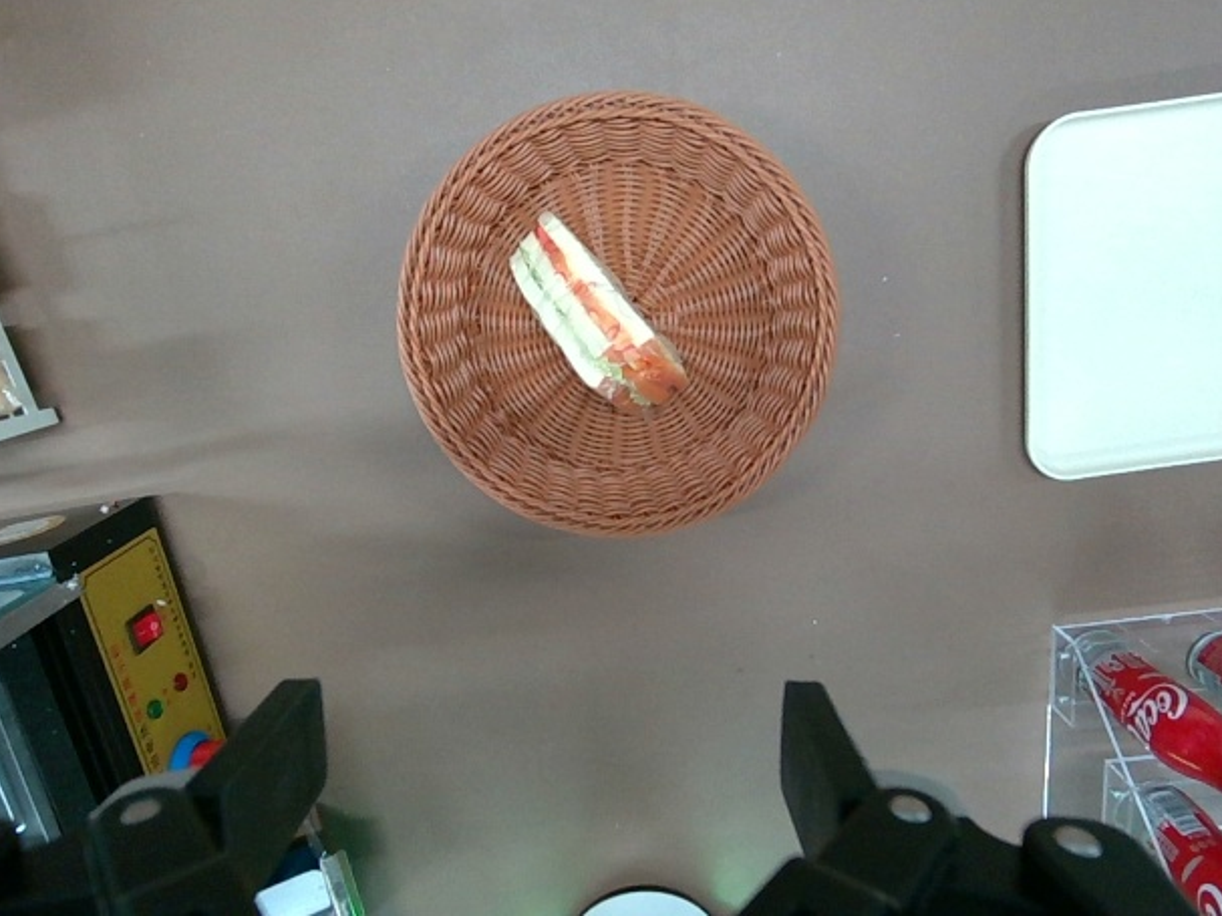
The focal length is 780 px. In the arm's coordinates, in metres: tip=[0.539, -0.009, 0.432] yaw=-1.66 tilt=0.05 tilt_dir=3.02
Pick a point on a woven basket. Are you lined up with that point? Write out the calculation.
Woven basket: pixel (474, 413)
Going straight down, the gripper lands at: (598, 389)
Gap right in the image: about -0.087 m
Gap up in the image: about -0.012 m
Image right, in the arm's axes = (cos(yaw), sin(yaw)) = (cos(-1.66), sin(-1.66)) = (-0.089, -0.996)
Image up, in the arm's axes = (-sin(yaw), cos(yaw)) = (0.996, -0.089)
Move = gap right * image right + gap up * image up = -0.087 * (-0.089, -0.996) + (-0.012) * (0.996, -0.089) = (-0.004, 0.088) m
Target = tip + move = (0.539, -0.009) + (-0.004, 0.088) = (0.535, 0.079) m
Length of the move = sqrt((-0.004)^2 + 0.088^2) = 0.088 m
Lined up (within 0.02 m)? 0.088 >= 0.02, so no
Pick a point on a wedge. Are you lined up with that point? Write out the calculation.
Wedge: pixel (596, 313)
Going straight down, the gripper lands at: (598, 389)
Gap right in the image: about 0.002 m
Gap up in the image: about 0.062 m
Image right, in the arm's axes = (cos(yaw), sin(yaw)) = (cos(-1.66), sin(-1.66)) = (-0.089, -0.996)
Image up, in the arm's axes = (-sin(yaw), cos(yaw)) = (0.996, -0.089)
Move = gap right * image right + gap up * image up = 0.002 * (-0.089, -0.996) + 0.062 * (0.996, -0.089) = (0.062, -0.008) m
Target = tip + move = (0.539, -0.009) + (0.062, -0.008) = (0.601, -0.017) m
Length of the move = sqrt(0.062^2 + (-0.008)^2) = 0.063 m
Lined up (within 0.02 m)? 0.063 >= 0.02, so no
